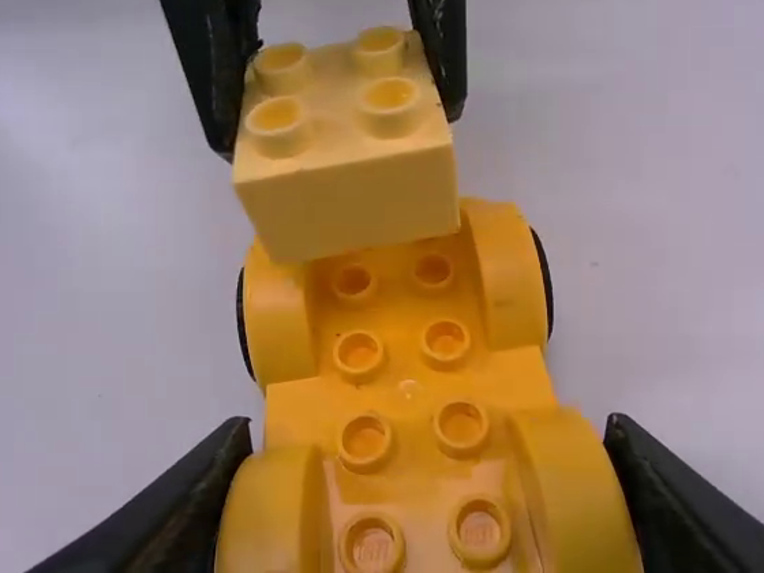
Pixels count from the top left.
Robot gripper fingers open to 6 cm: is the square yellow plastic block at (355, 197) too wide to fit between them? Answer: No.
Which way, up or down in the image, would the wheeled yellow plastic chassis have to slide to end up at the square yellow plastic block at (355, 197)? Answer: Up.
